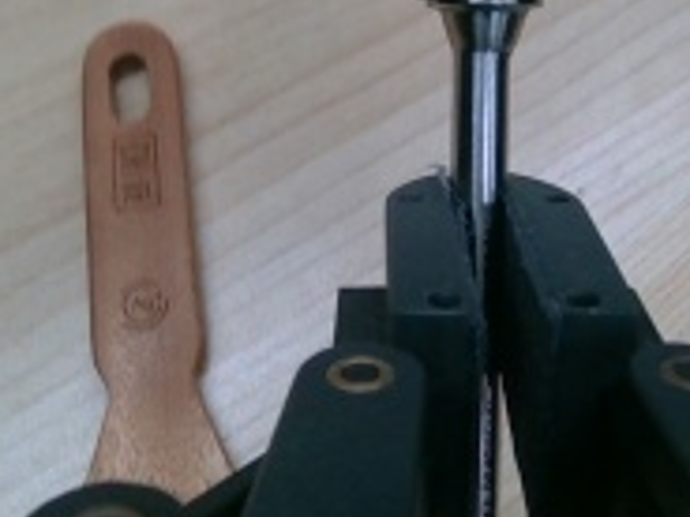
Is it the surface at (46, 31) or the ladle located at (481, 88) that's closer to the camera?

I'd say the ladle located at (481, 88).

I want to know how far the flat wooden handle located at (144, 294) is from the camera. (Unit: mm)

194 mm from the camera.

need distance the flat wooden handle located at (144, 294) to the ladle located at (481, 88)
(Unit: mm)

roughly 121 mm

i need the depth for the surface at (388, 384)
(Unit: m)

Estimated at 0.071 m.

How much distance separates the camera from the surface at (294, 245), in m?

0.205 m or so.

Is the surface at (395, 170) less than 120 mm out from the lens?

No

